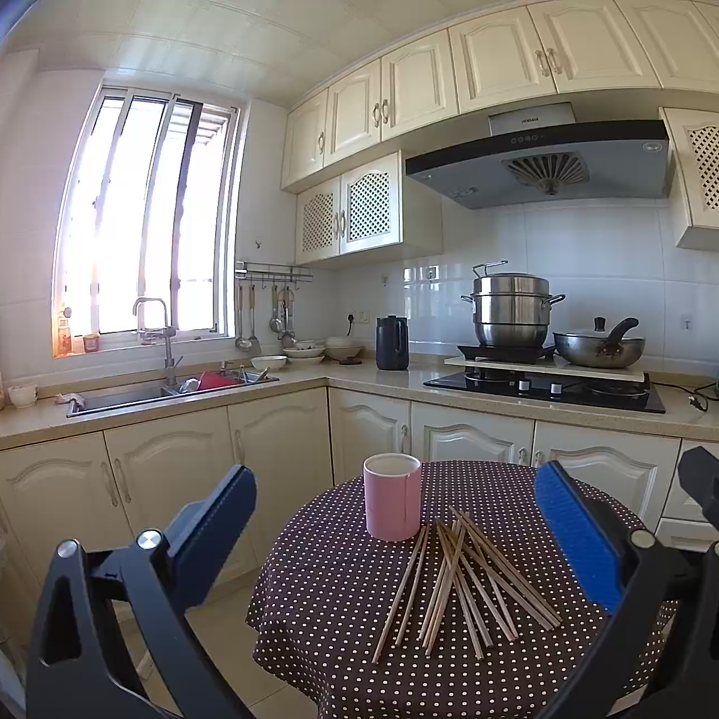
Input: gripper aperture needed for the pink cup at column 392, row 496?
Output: Roughly 7.7 centimeters.
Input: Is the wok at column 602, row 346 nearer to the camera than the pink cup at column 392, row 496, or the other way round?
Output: The closer one is the pink cup.
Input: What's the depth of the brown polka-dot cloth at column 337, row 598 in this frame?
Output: I'd say 32.3 centimeters.
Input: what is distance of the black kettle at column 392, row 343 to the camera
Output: Approximately 141.6 centimeters.
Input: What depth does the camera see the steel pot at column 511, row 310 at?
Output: I'd estimate 103.0 centimeters.
